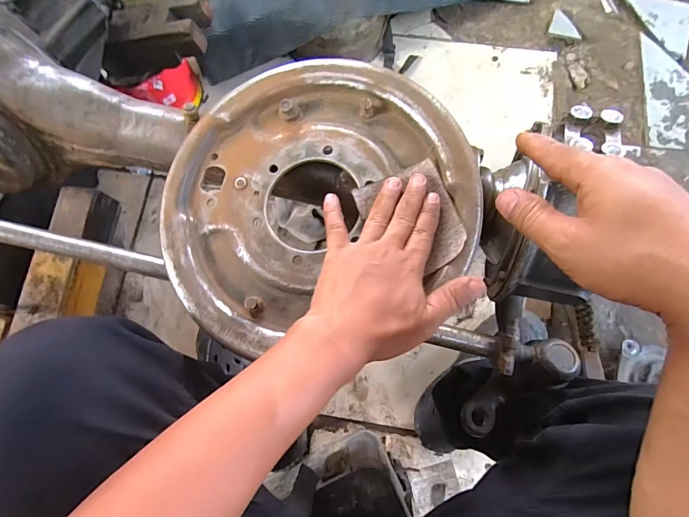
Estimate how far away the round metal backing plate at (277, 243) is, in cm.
35.6
